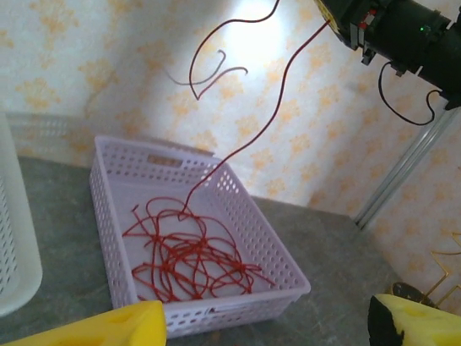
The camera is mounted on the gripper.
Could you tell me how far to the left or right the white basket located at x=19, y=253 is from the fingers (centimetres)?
Left 21.6 centimeters.

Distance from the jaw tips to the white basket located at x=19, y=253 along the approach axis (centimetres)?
15.9 centimeters.

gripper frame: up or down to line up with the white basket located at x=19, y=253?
Down.

